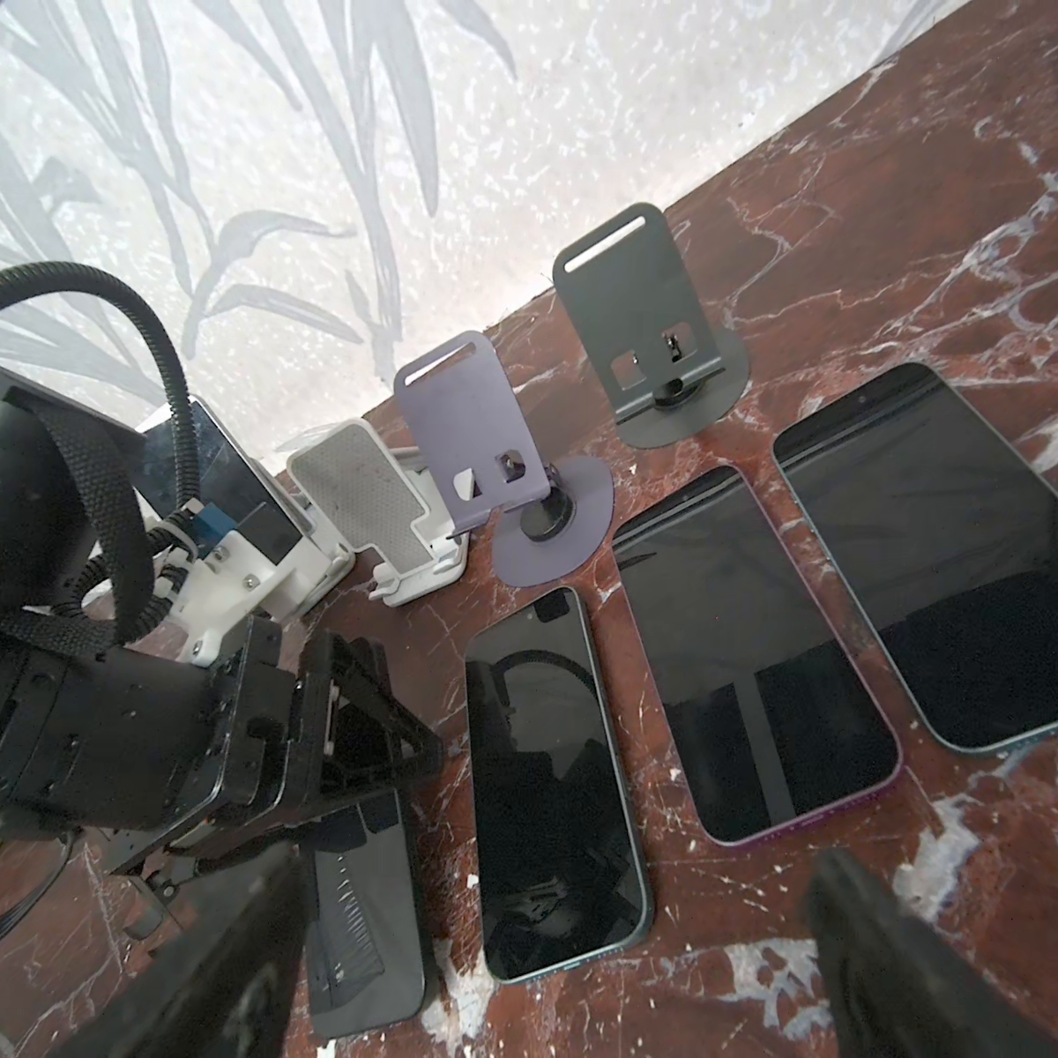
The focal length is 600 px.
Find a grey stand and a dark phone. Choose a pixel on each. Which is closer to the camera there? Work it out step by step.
Grey stand: pixel (673, 368), depth ≈ 30.3 cm
Dark phone: pixel (778, 729), depth ≈ 21.3 cm
Comparison: 21.3 < 30.3
Closer to the camera: dark phone
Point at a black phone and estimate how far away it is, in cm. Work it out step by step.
Location: (562, 875)
Edges: (502, 620), (576, 964)
Size in the image = √((576 − 502)² + (964 − 620)²) = 352 px
True size ≈ 14.7 cm
Depth = focal length × true size ÷ size in the image = 600 × 14.7 ÷ 352 = 25.1 cm
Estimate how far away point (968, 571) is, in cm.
20.5
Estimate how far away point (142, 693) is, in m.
0.21
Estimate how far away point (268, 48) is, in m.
0.42
